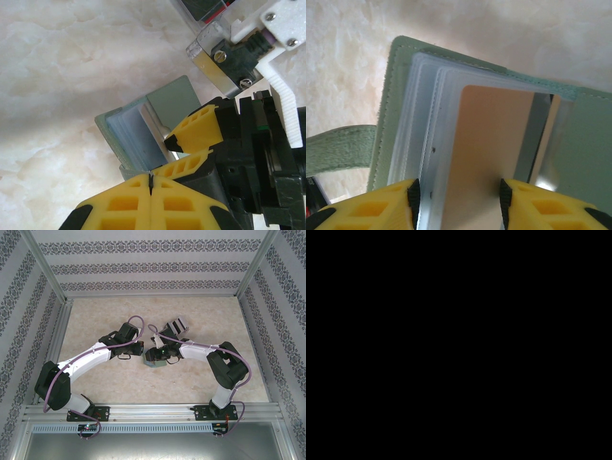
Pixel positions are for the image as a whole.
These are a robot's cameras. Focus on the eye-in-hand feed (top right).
- So is the open card holder at 397,110 closer to the fingertips, or the brownish plastic credit card at 487,153? Return JSON.
- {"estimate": "brownish plastic credit card"}
- Distance, please: fingertips to the sage-green folding card holder at 397,95. (in centimetres) Return JSON.
- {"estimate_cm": 5.3}
